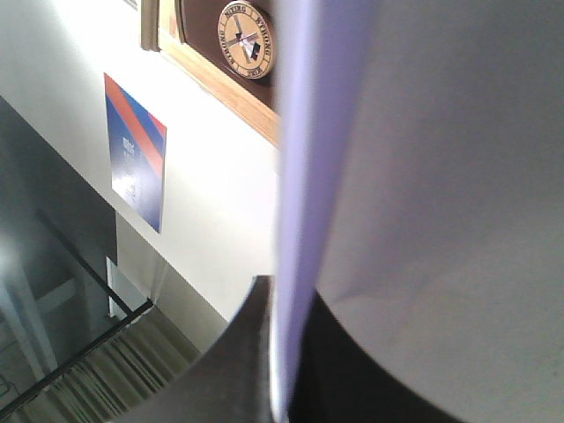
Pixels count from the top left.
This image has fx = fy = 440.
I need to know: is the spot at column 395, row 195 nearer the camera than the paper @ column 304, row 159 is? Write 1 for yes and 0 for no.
0
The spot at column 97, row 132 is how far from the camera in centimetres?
Approximately 165.2 cm.
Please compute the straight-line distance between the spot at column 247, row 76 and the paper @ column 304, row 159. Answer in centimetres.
Approximately 94.6 cm.
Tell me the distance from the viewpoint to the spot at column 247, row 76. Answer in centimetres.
Approximately 99.2 cm.
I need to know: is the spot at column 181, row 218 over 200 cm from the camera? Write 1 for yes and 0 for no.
0
